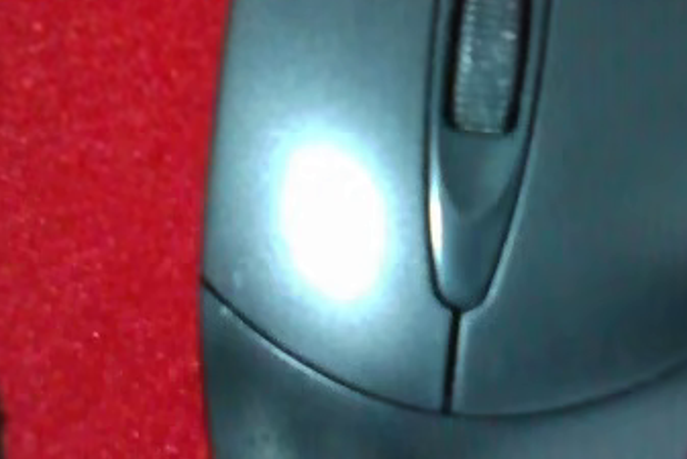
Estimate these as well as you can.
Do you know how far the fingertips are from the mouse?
0.032 metres
